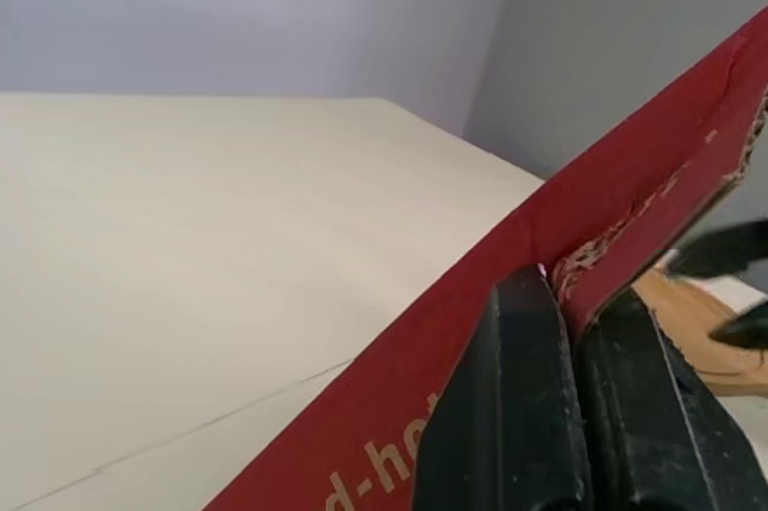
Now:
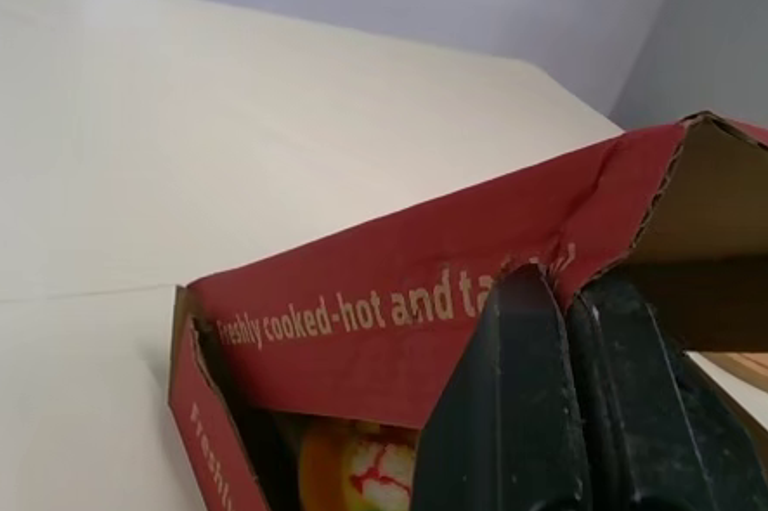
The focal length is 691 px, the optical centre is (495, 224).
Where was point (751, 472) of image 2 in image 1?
on the gripper
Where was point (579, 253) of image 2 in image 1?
on the gripper
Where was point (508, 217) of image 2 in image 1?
on the gripper
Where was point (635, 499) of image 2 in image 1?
on the gripper
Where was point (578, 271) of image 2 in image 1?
on the gripper
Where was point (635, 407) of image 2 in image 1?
on the gripper
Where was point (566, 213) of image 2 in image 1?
on the gripper
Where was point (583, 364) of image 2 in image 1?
on the gripper
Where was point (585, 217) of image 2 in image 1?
on the gripper
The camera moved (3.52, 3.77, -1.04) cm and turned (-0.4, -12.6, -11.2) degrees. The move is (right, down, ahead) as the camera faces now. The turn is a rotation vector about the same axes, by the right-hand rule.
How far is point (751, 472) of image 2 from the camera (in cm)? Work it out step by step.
Match in image 1: it moves with the camera, so can't triangulate
Depth by eye ≈ 6.1 cm
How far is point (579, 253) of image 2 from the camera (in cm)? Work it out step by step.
Match in image 1: it moves with the camera, so can't triangulate
Depth by eye ≈ 8.7 cm
